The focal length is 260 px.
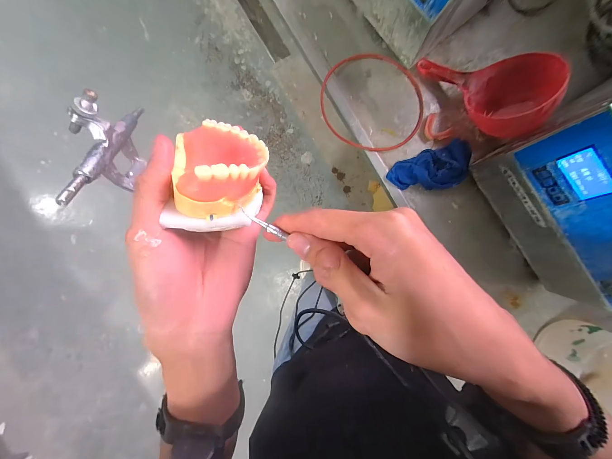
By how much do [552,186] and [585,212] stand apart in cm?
6.0

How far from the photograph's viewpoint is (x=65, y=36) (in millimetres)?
1396

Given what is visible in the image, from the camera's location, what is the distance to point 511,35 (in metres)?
0.574

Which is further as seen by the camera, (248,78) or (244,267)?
(248,78)

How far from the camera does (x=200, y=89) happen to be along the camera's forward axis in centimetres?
140.2

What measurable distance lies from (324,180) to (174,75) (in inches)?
40.02

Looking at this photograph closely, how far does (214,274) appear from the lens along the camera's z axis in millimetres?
174

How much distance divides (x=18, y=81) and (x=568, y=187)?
242.5 cm

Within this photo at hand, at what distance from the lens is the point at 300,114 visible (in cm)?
113.2

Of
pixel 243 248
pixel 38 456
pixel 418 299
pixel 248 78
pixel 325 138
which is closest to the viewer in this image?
pixel 418 299

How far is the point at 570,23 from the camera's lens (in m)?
0.592

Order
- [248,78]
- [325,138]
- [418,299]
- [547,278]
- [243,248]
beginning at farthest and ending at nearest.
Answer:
[248,78], [325,138], [547,278], [243,248], [418,299]

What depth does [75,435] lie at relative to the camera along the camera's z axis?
5.302 ft

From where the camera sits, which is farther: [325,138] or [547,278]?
[325,138]

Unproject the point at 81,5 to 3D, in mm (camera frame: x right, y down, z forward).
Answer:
(-1188, -1186, 1366)

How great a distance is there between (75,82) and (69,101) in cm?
18.1

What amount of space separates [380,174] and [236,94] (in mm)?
1116

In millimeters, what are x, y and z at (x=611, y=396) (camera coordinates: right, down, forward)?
(587, 321, 497)

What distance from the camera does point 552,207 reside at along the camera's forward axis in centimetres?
43.5

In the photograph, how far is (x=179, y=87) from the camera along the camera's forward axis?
1422 millimetres

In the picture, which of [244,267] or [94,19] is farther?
[94,19]

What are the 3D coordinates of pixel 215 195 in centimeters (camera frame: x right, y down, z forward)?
(-5.3, -2.0, 15.0)

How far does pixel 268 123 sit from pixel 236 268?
1.322 m
